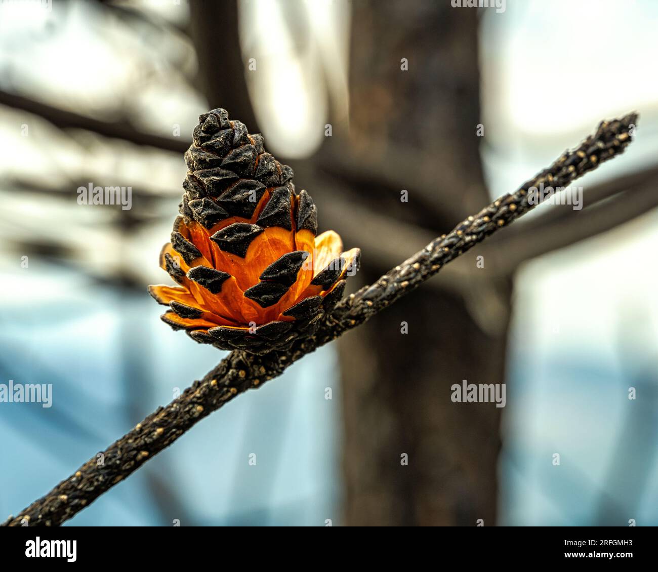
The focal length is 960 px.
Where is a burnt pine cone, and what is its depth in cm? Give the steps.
Position in the image: (247, 247)
Endpoints: (214, 111), (271, 350)
Apparent size = √((271 − 214)² + (350 − 111)²) = 246 px
Physical size ≈ 6.2 cm
Depth = focal length × physical size / apparent size = 960 × 6.2 / 246 = 24.2 cm
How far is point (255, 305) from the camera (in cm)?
24.4
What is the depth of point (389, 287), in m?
0.253
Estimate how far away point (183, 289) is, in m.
0.256
